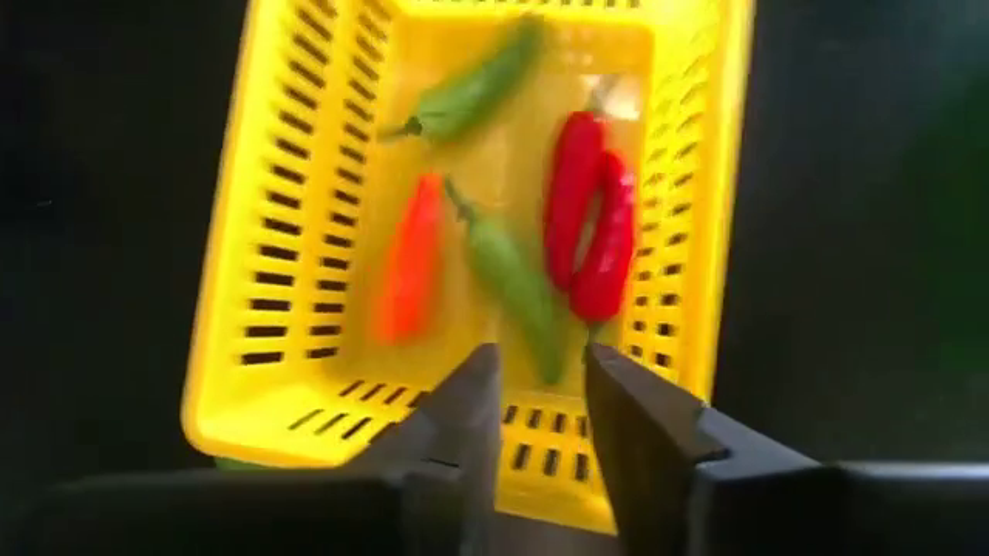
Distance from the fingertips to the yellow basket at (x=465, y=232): 0.068 m.
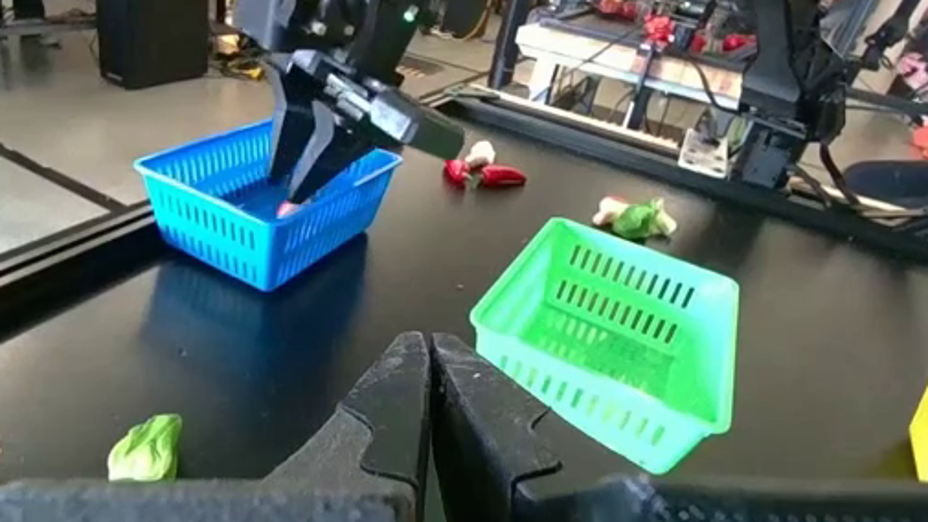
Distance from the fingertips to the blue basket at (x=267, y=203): 0.350 m.
